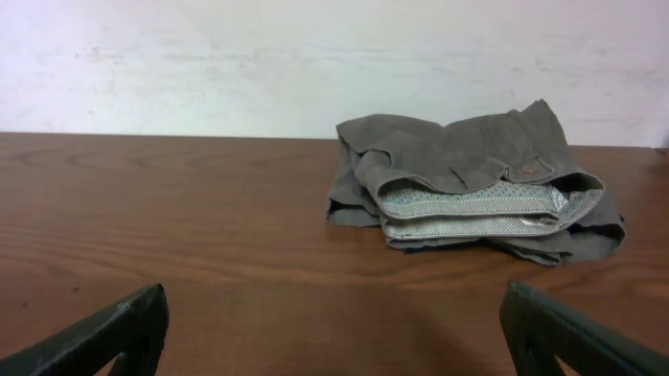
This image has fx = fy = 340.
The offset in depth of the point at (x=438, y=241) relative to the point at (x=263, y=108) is -0.24m.
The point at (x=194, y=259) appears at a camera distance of 0.35m.
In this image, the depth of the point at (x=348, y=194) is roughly 0.41m.
